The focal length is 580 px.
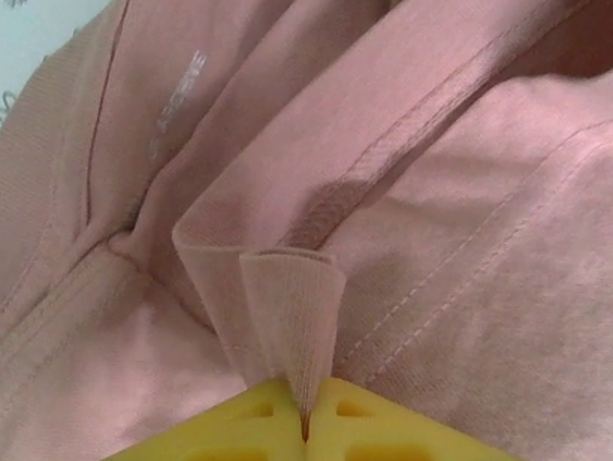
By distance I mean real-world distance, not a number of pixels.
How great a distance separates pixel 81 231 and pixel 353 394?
2.77 inches

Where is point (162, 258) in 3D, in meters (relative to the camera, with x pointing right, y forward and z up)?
(-0.032, 0.127, -0.006)

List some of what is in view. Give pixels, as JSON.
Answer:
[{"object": "pink t-shirt", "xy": [528, 208]}]

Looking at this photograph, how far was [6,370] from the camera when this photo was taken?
121mm

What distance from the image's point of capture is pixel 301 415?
0.079 metres

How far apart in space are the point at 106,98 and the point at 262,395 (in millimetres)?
69

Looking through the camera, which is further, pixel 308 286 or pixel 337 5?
pixel 337 5

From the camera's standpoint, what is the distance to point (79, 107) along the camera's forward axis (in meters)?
0.118

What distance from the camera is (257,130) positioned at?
0.127m

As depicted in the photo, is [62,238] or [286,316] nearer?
[286,316]

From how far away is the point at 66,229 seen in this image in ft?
0.408

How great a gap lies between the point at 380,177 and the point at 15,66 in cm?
8.4

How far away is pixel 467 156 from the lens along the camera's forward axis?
114 millimetres

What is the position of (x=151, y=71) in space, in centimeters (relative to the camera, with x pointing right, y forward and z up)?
(-3.2, 11.8, 3.3)

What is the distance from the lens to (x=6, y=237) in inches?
4.96

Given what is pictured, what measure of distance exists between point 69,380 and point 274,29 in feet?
0.286

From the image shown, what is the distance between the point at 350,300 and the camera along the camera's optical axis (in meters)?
0.114
